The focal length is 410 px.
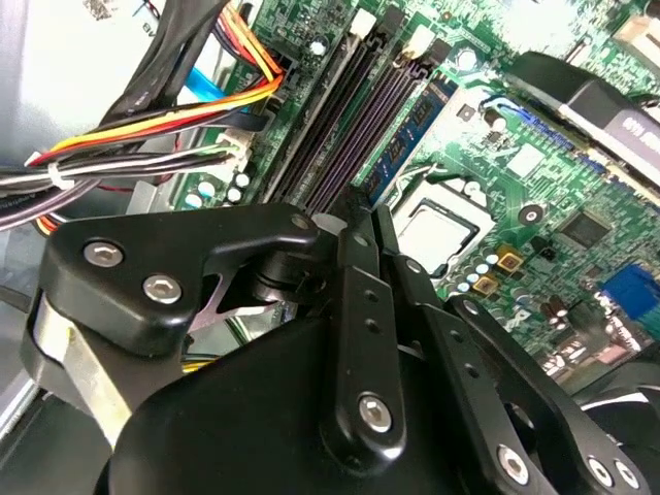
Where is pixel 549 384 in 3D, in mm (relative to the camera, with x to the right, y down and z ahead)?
(55, 35, 101)

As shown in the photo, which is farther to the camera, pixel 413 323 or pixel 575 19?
pixel 575 19

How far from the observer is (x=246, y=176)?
0.602 feet

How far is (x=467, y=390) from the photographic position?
3.09 inches

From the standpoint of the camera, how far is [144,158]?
0.140 m

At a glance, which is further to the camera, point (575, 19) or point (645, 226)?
point (645, 226)

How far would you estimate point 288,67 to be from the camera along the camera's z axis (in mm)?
150

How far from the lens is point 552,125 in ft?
0.422

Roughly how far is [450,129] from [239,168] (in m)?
0.093

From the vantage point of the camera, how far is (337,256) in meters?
0.117

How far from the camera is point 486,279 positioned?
218mm

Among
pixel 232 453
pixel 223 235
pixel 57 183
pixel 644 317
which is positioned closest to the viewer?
pixel 232 453

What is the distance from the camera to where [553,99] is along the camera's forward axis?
112mm

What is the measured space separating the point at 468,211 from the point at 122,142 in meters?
0.151

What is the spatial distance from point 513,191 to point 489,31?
2.93 inches

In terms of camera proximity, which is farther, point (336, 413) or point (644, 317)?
point (644, 317)

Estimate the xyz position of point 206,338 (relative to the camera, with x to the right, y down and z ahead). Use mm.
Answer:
(-82, 64, 275)

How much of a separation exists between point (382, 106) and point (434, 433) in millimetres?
132

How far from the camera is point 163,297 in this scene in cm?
7.3

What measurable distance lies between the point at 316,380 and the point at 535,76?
0.111 m

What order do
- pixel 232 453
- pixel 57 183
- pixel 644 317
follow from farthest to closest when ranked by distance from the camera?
1. pixel 644 317
2. pixel 57 183
3. pixel 232 453

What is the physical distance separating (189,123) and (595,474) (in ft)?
0.459

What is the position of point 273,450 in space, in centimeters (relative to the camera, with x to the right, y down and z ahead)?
(-0.8, 3.0, 6.0)
